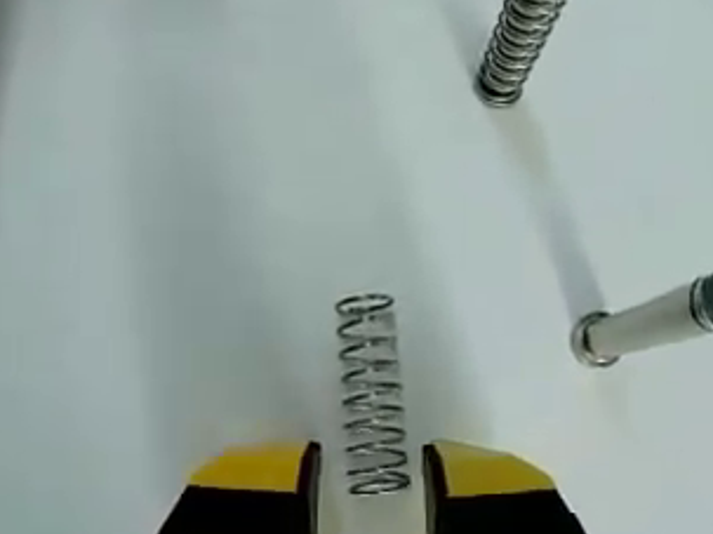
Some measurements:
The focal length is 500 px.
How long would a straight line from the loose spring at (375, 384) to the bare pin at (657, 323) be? They're about 71 mm apart.
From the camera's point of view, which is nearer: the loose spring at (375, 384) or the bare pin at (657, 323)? Should be the bare pin.
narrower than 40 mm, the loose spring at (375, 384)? Yep.
